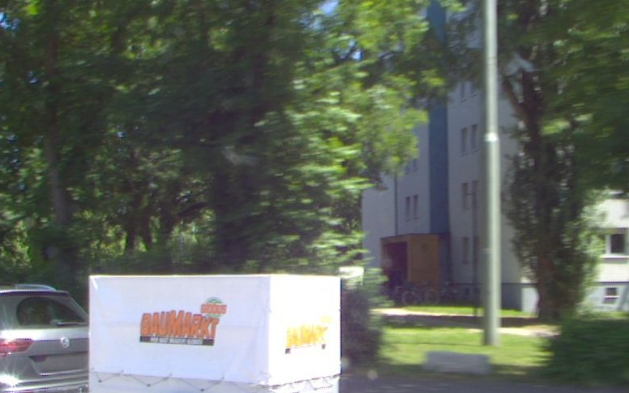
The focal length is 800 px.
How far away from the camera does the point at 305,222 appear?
1634 centimetres

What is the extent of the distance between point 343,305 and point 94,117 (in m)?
12.6

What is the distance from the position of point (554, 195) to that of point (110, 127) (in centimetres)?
1533

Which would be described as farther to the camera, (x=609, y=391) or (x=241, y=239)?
(x=241, y=239)

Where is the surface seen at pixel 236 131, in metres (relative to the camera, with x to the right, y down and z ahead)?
(-1.49, -1.17, 15.42)

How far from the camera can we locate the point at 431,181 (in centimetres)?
4445

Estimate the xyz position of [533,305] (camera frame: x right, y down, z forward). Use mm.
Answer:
(9388, 4512, 33775)

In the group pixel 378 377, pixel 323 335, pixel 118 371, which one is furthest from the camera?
pixel 378 377

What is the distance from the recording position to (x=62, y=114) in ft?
63.1

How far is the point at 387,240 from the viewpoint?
43.2 metres

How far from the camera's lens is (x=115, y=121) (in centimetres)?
1773

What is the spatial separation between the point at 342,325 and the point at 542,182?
2123cm

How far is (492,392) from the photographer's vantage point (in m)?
10.7

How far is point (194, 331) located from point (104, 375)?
2088 mm

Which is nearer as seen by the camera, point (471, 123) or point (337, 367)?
point (337, 367)

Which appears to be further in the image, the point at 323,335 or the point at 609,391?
the point at 609,391

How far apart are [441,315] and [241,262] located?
18.5 m

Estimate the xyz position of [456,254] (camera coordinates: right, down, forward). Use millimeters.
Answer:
(7381, 2941, 41148)

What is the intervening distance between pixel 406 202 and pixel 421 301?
1219cm

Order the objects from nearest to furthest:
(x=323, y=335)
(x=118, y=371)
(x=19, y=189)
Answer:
1. (x=323, y=335)
2. (x=118, y=371)
3. (x=19, y=189)

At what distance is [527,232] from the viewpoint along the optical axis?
26.8 m

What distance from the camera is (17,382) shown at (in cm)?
763

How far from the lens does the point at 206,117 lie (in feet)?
49.6
